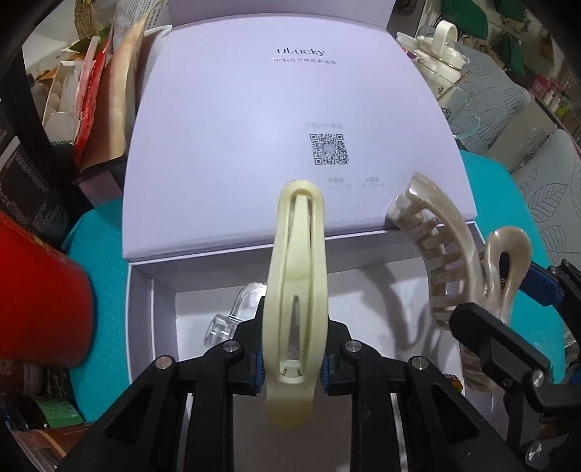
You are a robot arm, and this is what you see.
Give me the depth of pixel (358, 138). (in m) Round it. 0.11 m
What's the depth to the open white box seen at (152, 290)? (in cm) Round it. 11 cm
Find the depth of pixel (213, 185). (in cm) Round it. 10 cm
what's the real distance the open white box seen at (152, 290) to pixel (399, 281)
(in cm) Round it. 17 cm
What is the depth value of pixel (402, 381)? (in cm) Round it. 6 cm
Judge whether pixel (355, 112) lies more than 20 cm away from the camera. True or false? False
